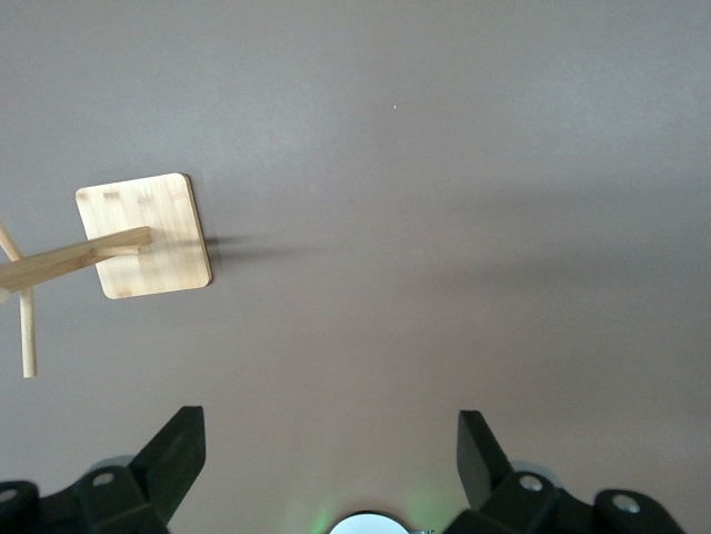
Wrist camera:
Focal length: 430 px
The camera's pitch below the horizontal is 76°.
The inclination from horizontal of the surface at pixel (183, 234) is 1°.
